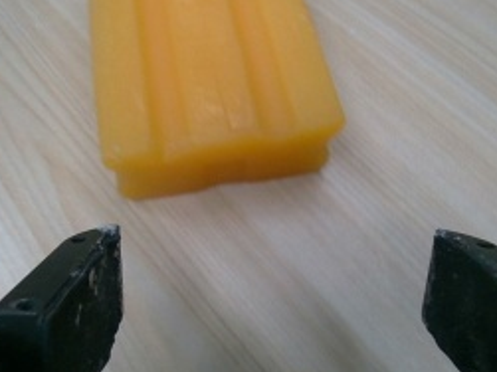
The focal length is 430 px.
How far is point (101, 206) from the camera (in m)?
0.148
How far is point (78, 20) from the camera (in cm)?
17.8
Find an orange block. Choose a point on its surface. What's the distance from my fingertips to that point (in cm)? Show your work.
Where the fingertips would meet: pixel (265, 244), depth ≈ 11.2 cm
Orange block: pixel (220, 109), depth ≈ 12.9 cm
Forward = object depth - fingertip depth = 12.9 - 11.2 = 1.7 cm
Right of the fingertips ≈ -1.2 cm
Down from the fingertips ≈ -3.9 cm
Straight-line distance = sqrt(forward^2 + right^2 + down^2) = sqrt(1.7^2 + (-1.2)^2 + (-3.9)^2) = 4.4 cm
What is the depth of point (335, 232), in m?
0.146
